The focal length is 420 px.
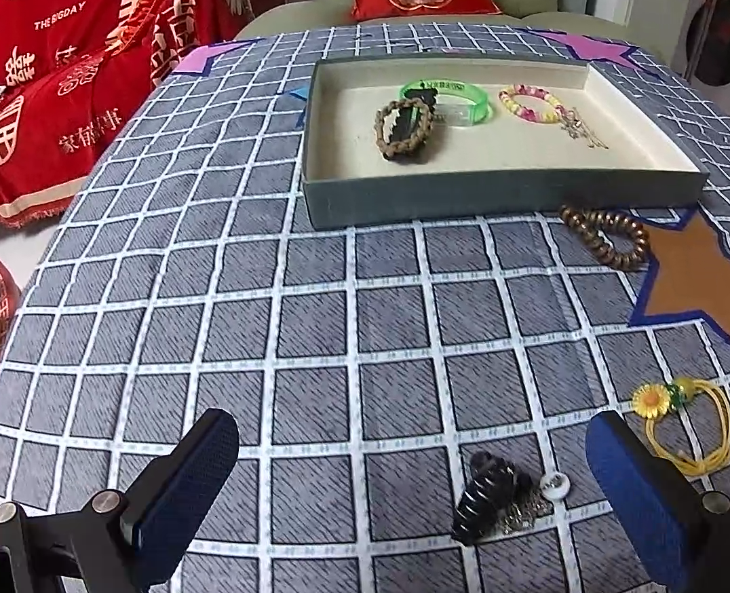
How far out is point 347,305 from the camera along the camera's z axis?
21.1 cm

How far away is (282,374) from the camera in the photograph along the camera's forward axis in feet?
0.62

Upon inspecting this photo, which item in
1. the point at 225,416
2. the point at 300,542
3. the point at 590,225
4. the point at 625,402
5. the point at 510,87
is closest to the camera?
the point at 225,416

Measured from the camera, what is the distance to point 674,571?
0.05m

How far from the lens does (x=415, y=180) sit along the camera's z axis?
0.730 feet

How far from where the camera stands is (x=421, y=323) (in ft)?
0.66

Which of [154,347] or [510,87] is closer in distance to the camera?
[154,347]

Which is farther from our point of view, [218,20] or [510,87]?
[218,20]

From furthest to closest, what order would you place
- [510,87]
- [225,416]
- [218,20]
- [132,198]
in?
1. [218,20]
2. [510,87]
3. [132,198]
4. [225,416]

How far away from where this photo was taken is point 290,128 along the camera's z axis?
1.093ft

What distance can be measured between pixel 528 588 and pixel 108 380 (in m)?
0.22

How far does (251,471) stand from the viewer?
6.35 inches

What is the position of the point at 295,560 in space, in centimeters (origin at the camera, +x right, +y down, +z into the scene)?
(-2.9, 10.1, 13.7)

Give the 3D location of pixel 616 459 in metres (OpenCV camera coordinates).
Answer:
(0.060, 0.040, 0.082)

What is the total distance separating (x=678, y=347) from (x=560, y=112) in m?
0.24

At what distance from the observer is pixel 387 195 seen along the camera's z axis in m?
0.23

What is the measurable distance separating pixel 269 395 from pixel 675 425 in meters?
0.19

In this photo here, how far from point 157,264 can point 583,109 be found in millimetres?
392

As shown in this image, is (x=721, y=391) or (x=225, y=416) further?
(x=721, y=391)

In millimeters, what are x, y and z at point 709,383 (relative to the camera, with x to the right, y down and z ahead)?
(170, 45, 153)

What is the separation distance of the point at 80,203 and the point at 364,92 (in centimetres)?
27.8

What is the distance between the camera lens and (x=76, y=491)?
0.498 ft

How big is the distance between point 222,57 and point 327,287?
18.49 inches
